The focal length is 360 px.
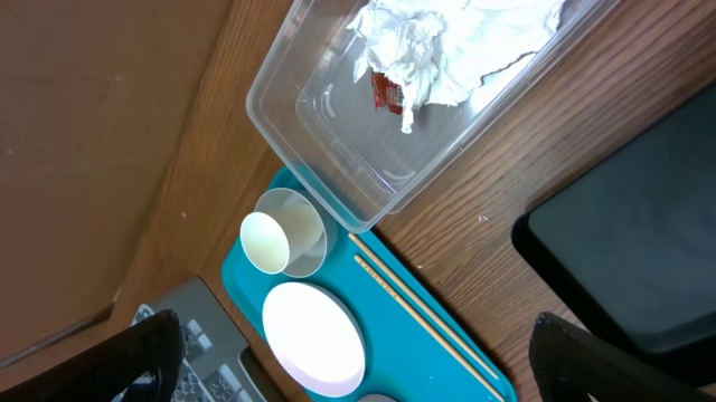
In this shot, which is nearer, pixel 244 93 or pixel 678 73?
pixel 678 73

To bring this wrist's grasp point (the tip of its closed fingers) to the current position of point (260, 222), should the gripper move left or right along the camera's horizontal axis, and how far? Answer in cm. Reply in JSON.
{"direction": "left", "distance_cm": 11.1}

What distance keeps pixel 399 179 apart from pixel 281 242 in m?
0.154

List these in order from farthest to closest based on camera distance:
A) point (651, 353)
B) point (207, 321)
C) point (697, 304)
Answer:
point (207, 321) → point (651, 353) → point (697, 304)

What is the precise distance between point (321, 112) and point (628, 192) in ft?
1.065

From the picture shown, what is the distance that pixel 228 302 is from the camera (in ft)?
2.170

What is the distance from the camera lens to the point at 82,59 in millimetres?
410

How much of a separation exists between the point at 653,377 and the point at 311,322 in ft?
1.732

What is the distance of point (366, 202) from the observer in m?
0.449

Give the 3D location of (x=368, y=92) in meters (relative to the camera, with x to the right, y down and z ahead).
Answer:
(0.015, -0.121, 0.410)

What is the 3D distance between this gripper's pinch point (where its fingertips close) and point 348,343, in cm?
45.9

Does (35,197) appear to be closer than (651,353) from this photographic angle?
No

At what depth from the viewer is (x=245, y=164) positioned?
55.2 centimetres

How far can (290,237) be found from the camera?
413 mm

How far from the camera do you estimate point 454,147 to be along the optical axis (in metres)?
0.376

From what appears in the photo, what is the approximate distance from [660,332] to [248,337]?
588mm

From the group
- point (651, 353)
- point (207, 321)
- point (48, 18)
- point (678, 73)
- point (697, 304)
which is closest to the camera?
point (678, 73)

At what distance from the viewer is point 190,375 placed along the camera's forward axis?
0.589 m

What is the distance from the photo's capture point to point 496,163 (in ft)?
1.187

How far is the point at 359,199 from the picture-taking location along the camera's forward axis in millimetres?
452

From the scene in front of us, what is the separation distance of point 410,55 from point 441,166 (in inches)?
4.99

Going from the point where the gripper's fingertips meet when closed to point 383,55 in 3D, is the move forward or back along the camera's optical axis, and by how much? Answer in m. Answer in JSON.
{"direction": "forward", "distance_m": 0.219}

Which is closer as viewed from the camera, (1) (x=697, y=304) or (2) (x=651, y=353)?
(1) (x=697, y=304)

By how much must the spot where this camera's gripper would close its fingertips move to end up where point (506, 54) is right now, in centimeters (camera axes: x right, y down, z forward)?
(13.2, -16.2, 22.0)

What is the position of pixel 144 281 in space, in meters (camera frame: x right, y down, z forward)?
(-0.479, 0.189, 0.822)

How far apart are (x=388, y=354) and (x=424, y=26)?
15.80 inches

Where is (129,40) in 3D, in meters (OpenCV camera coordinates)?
(-0.272, -0.191, 0.433)
